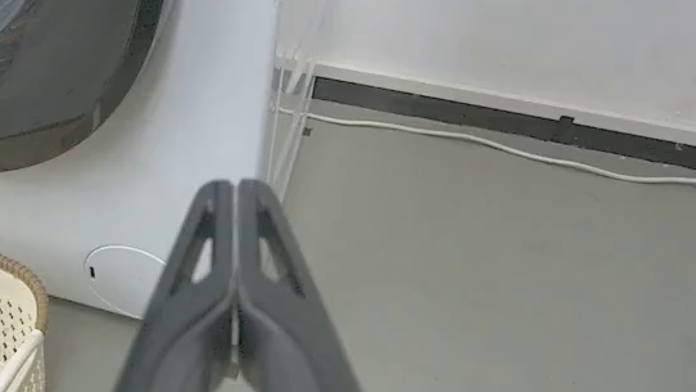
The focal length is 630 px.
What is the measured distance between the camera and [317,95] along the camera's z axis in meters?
1.056

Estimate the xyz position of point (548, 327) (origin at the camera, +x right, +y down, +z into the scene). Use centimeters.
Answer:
(22.6, 14.9, 79.2)

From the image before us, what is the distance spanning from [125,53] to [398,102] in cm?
69.7

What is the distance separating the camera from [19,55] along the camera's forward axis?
1.344 ft

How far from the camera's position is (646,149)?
41.21 inches

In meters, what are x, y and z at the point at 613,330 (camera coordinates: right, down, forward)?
(0.300, 0.154, 0.804)

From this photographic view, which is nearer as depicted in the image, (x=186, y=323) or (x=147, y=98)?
(x=186, y=323)

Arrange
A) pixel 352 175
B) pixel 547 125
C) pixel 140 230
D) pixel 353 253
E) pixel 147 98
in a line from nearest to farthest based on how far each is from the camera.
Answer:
pixel 147 98 < pixel 140 230 < pixel 353 253 < pixel 352 175 < pixel 547 125

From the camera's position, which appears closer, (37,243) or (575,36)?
(37,243)

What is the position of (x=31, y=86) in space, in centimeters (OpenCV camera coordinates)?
(-22.6, -7.9, 41.9)

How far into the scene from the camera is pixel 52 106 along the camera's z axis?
423 mm

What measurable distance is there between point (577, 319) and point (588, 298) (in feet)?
0.137

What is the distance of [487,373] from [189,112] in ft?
1.482

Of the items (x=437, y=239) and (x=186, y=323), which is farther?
(x=437, y=239)

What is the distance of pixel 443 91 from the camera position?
40.04 inches

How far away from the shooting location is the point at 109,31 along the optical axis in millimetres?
378

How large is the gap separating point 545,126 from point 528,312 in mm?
356

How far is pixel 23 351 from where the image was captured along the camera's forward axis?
449 millimetres

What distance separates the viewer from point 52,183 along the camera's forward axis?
533 millimetres

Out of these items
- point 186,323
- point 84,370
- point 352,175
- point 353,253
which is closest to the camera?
point 186,323

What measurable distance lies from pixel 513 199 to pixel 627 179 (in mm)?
194

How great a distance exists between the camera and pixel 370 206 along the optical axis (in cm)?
90.0

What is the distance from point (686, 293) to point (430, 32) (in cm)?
47.4
